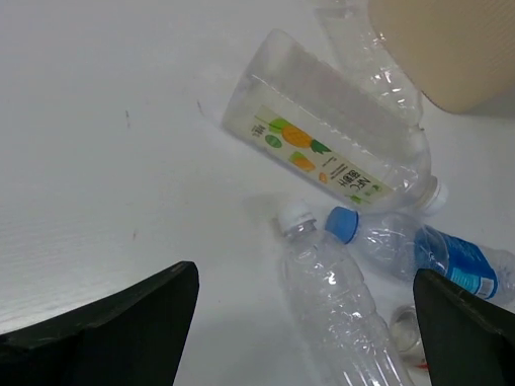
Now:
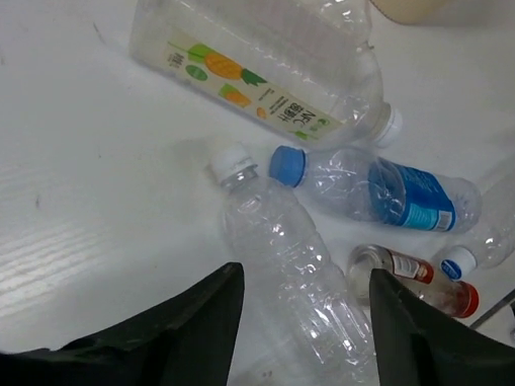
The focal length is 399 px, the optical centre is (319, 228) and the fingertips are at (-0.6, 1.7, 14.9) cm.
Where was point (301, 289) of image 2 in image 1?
[346, 334]
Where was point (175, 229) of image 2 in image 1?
[240, 269]
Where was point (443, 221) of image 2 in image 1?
[485, 287]
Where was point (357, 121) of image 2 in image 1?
[407, 189]
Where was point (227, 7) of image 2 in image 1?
[304, 92]
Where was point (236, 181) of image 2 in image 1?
[296, 232]
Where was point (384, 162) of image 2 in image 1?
[430, 229]
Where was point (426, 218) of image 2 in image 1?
[468, 283]
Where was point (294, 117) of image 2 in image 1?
[352, 182]
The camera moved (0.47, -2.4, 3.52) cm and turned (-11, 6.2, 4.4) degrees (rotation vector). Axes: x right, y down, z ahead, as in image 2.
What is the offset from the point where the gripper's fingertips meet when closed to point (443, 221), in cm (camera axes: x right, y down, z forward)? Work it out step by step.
Match in image 1: (485, 287)
Lens distortion: small
Corrected for the turn = (485, 287) rotated by (11, -6.2, -4.4) degrees = (436, 198)
Parallax in y = 198 - 221 = -23 px
Pixels from centre = 198 - 228 = -30 px
Depth = (focal length · move down - pixels from centre · move ahead) / parallax = (399 · (-2.4) - (-30) · 3.52) / (-23) = (-957.6 - (-105.6)) / (-23) = -852 / (-23) = 37.0 cm
Right of the camera = (x - centre x) · depth / focal length = (443 - 319) · 37.0 / 399 = 11.5 cm
Down from the camera = (y - centre y) · depth / focal length = (221 - 228) · 37.0 / 399 = -0.6 cm
Offset = (right, down, depth) - fingertips = (11.5, -0.6, 37.0) - (-0.6, 1.7, 14.9) = (12.1, -2.3, 22.1) cm
Is that point where the fingertips would close? no
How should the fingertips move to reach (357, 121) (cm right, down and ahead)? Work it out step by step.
Match in image 1: (407, 189)
Lens distortion: small
Corrected for the turn = (407, 189) rotated by (11, -6.2, -4.4) degrees = (359, 105)
Parallax in y = 105 - 121 = -16 px
Pixels from centre = 105 - 228 = -123 px
Depth = (focal length · move down - pixels from centre · move ahead) / parallax = (399 · (-2.4) - (-123) · 3.52) / (-16) = (-957.6 - (-432.96)) / (-16) = -524.64 / (-16) = 32.8 cm
Right of the camera = (x - centre x) · depth / focal length = (357 - 319) · 32.8 / 399 = 3.1 cm
Down from the camera = (y - centre y) · depth / focal length = (121 - 228) · 32.8 / 399 = -8.8 cm
Offset = (right, down, depth) - fingertips = (3.1, -8.8, 32.8) - (-0.6, 1.7, 14.9) = (3.7, -10.5, 17.9) cm
Is that point where the fingertips would close? no
